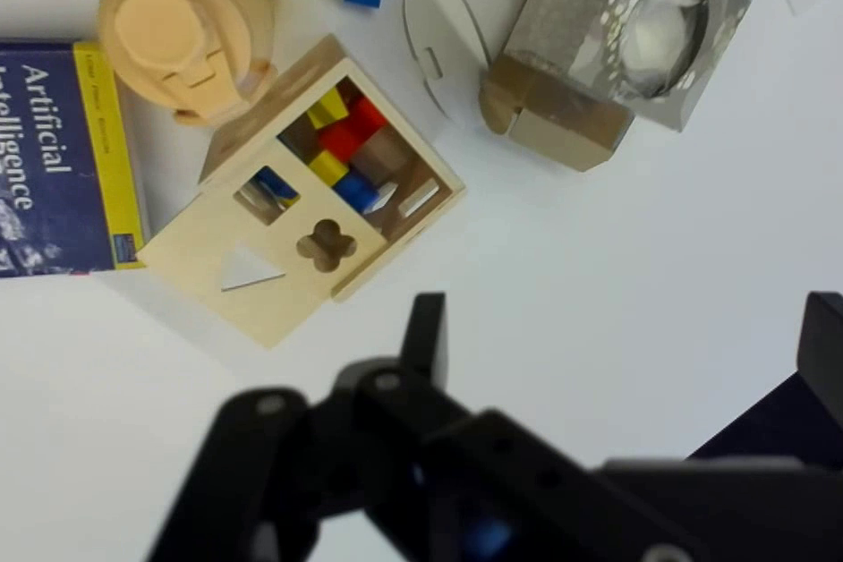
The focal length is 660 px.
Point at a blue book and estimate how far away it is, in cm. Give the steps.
Position in the image: (11, 159)
Endpoints: (33, 43), (33, 275)
Apparent size = 275 - 43 = 232 px
Real size ~ 17.8 cm
Depth = focal length * real size / apparent size = 660 * 17.8 / 232 = 50.6 cm
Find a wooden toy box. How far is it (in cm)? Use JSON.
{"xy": [278, 109], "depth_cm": 45.5}
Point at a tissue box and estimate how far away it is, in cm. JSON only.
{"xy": [609, 25], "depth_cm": 45.8}
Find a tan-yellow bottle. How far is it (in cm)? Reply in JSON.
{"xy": [181, 35], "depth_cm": 31.8}
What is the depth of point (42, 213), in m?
0.50
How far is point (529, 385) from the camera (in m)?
0.76
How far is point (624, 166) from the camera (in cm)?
67.8
